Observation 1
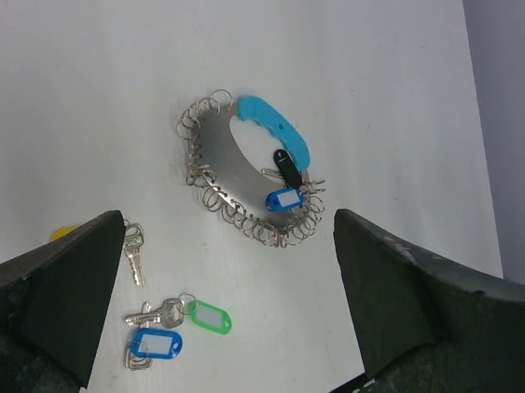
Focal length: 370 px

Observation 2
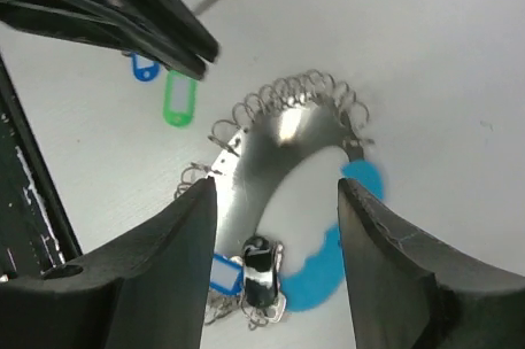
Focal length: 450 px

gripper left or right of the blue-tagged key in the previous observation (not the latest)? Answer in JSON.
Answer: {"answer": "right"}
